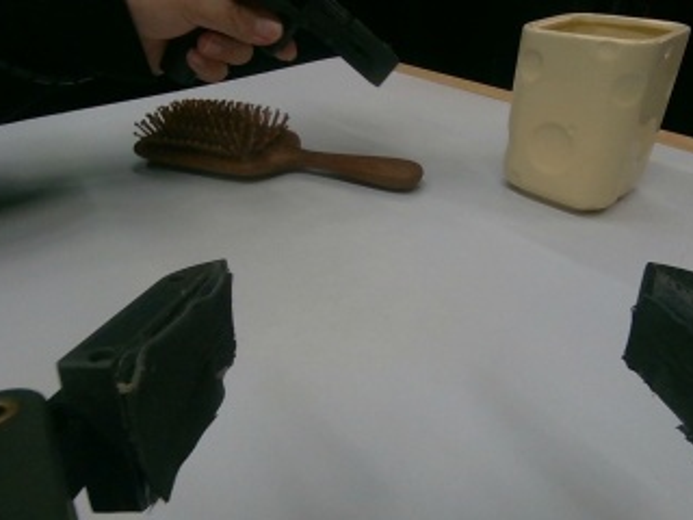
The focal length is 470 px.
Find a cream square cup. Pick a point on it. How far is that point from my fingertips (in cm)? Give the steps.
Where the fingertips would meet: at (419, 287), depth: about 11.2 cm
Cream square cup: at (590, 107), depth: about 27.5 cm
Forward = object depth - fingertip depth = 27.5 - 11.2 = 16.3 cm
Right of the fingertips: about 11.3 cm
Down from the fingertips: about -9.6 cm
Total distance = sqrt(forward^2 + right^2 + down^2) = sqrt(16.3^2 + 11.3^2 + (-9.6)^2) = 22.0 cm
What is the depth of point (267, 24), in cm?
28.4
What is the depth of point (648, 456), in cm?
17.5
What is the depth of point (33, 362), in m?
0.217
